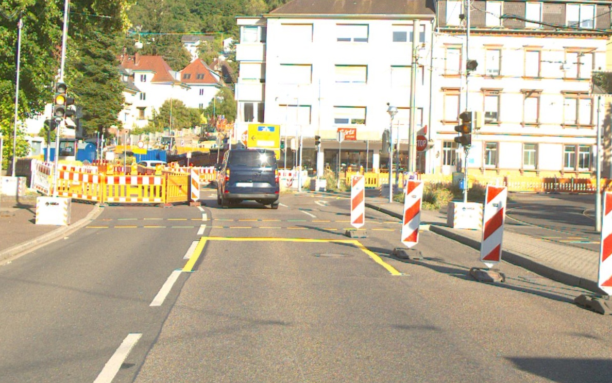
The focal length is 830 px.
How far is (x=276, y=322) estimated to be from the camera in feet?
27.0

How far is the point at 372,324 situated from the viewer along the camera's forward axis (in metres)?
8.13

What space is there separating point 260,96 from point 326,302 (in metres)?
55.8

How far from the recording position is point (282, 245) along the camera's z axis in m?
15.7

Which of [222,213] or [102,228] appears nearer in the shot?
[102,228]

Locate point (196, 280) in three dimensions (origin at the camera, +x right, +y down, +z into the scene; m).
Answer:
(-1.44, 1.11, 10.90)

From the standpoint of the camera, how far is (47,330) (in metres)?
7.73

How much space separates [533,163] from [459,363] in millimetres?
58025

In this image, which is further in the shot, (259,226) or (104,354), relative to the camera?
(259,226)

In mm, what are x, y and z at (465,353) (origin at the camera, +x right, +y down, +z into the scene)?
(1308, 1261, 6836)

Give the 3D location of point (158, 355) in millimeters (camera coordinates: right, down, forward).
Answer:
(-1183, 1251, 6697)

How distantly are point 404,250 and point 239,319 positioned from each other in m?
6.34

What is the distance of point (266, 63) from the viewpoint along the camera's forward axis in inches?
2525

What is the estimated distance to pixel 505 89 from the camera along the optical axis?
62057 millimetres

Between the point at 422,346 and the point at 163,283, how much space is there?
4.44 metres

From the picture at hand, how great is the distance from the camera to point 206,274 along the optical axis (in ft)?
37.8

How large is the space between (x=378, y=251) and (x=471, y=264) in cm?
210

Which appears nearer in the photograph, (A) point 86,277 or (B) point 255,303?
(B) point 255,303

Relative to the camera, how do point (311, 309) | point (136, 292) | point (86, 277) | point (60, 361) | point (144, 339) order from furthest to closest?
point (86, 277)
point (136, 292)
point (311, 309)
point (144, 339)
point (60, 361)

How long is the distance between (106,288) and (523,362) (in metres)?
5.45

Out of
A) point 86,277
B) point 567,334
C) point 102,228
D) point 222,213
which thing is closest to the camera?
point 567,334

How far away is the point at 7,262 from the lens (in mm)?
13236

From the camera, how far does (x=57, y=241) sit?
1651 centimetres
